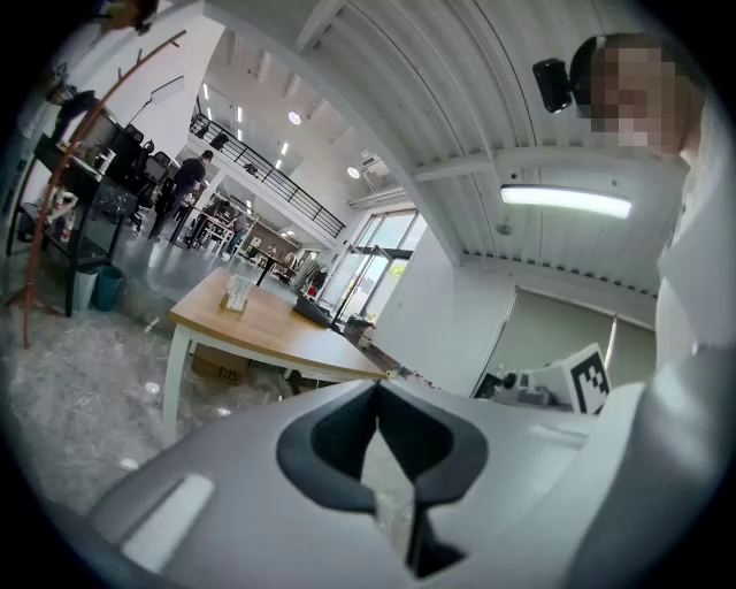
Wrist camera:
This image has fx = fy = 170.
### I need to know which is nearer the camera, the holder near 236,292 or the surface at 500,364.
(a) the surface at 500,364
(b) the holder near 236,292
(b)

### How far is the holder near 236,292 to the surface at 488,304?
(a) 3.3 m
(b) 5.0 m
(a)

### distance the surface at 367,329 and the surface at 500,364
(a) 0.3 m
(b) 2.8 m
(c) 1.4 m
(d) 0.7 m
(b)

### please estimate depth for the surface at 299,298
(a) 1.3 m
(b) 0.6 m
(a)

### depth from camera for the surface at 488,304
(a) 12.0 m
(b) 4.4 m
(c) 2.6 m
(d) 7.2 m
(c)

### Range to the surface at 337,163?
(a) 6.2 m
(b) 4.3 m
(a)

### How far is the surface at 351,283 from where the picture was taken?
(a) 4.1 m
(b) 5.8 m
(b)

### I'd like to know which is nearer the camera: the surface at 395,203 or the surface at 367,329.
(a) the surface at 367,329
(b) the surface at 395,203
(a)

